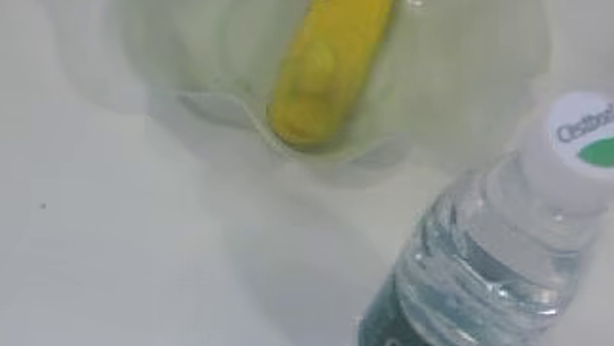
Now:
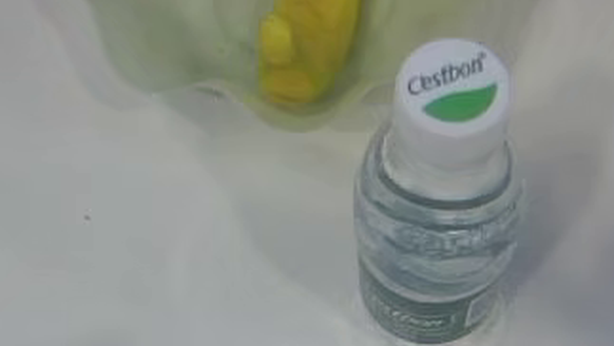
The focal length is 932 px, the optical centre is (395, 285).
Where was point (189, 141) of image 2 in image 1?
[170, 161]
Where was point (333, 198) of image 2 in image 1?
[314, 251]
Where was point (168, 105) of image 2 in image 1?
[153, 121]
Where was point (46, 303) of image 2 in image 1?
out of view
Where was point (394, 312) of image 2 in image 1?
out of view
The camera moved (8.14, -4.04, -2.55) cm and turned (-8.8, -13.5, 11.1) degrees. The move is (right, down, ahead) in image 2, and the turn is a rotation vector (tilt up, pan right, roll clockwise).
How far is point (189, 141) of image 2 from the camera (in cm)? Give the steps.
In image 1: (170, 161)
Lens distortion: small
Without the rotation = (170, 161) rotated by (8.8, 13.5, -11.1) degrees = (356, 43)
Shift in x = 356 - 189 = 167 px
Pixels from centre = 356 - 395 = -39 px
Depth = (focal length × move right - pixels from centre × move ahead) / shift = (932 × 8.14 - (-39) × (-2.55)) / 167 = (7586.48 - 99.45) / 167 = 7487.03 / 167 = 44.8 cm
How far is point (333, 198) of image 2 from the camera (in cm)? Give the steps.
In image 1: (314, 251)
Lens distortion: small
Without the rotation = (314, 251) rotated by (8.8, 13.5, -11.1) degrees = (515, 100)
Shift in x = 515 - 333 = 182 px
Pixels from centre = 515 - 395 = 120 px
Depth = (focal length × move right - pixels from centre × move ahead) / shift = (932 × 8.14 - 120 × (-2.55)) / 182 = (7586.48 - (-306)) / 182 = 7892.48 / 182 = 43.4 cm
